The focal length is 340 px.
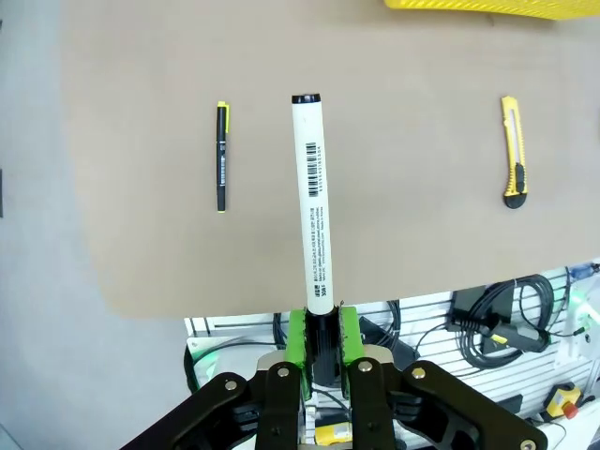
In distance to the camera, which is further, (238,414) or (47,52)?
(47,52)

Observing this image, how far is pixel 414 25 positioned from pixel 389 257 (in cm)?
29.1

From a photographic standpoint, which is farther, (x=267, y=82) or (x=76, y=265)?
(x=76, y=265)

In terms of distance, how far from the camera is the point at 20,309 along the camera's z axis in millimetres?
1506

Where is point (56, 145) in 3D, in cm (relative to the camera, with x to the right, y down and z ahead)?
(-110.8, -37.8, 124.8)

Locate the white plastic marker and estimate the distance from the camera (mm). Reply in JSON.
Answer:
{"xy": [311, 207], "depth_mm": 117}

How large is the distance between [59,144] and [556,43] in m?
1.724

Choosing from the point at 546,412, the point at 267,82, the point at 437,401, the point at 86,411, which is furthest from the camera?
the point at 86,411

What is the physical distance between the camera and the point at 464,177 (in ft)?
1.267

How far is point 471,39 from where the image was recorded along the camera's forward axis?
0.339 m

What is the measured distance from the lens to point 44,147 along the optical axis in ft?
4.113

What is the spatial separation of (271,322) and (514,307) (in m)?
0.487

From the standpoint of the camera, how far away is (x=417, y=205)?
399 millimetres

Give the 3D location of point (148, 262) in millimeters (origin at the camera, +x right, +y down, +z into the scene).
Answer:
(-208, 47, 439)

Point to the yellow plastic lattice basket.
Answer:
[487,7]

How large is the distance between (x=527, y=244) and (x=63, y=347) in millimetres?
2127

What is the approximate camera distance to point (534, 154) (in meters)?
0.371

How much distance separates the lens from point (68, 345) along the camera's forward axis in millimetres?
1528

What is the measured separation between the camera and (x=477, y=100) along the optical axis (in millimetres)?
360
